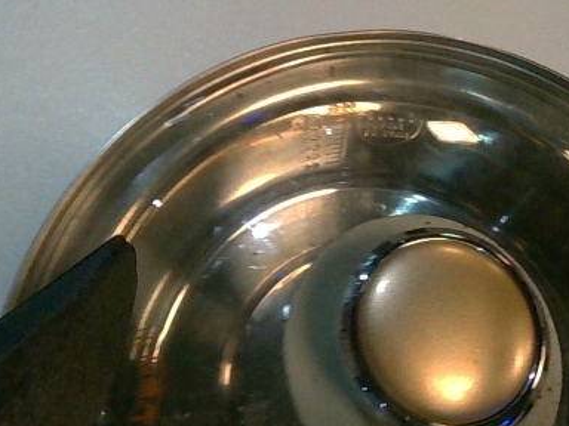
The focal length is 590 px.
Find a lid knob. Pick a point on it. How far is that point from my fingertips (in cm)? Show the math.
Where the fingertips would meet: at (375, 264), depth ≈ 10.2 cm
Lid knob: at (446, 330), depth ≈ 12.6 cm
Ahead = object depth − fingertip depth = 12.6 − 10.2 = 2.4 cm
Right of the fingertips ≈ 1.7 cm
Down from the fingertips ≈ 1.9 cm
Total distance = √(ahead² + right² + down²) = √(2.4² + 1.7² + 1.9²) = 3.5 cm
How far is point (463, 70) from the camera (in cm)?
24.3
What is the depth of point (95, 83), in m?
0.39
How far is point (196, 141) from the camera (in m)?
0.22
